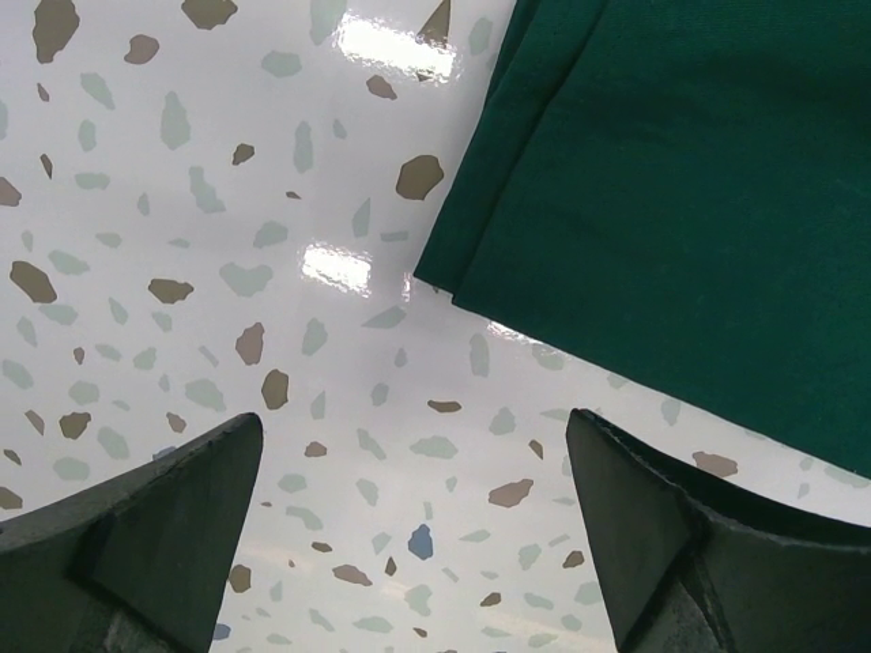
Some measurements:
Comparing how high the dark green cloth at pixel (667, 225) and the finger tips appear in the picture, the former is higher.
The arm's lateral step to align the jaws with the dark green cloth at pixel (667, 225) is 4in right.
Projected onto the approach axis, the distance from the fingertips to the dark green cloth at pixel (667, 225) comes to 3in.
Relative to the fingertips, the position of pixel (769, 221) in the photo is higher.
